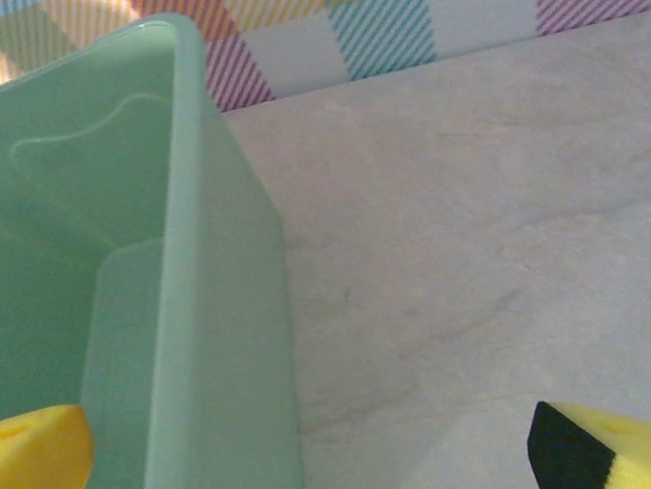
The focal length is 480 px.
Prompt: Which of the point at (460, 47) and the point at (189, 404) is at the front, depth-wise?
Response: The point at (189, 404) is closer.

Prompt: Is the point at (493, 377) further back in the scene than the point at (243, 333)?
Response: Yep

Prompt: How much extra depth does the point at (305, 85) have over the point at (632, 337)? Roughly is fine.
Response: Just about 205 mm.

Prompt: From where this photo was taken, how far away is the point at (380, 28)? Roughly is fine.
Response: 443 mm, roughly.

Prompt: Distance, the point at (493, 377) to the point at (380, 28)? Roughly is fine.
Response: It comes to 319 mm.

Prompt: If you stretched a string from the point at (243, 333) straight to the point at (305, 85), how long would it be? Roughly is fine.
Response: ~328 mm

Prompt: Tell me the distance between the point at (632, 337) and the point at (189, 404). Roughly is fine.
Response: About 274 mm, straight-line.

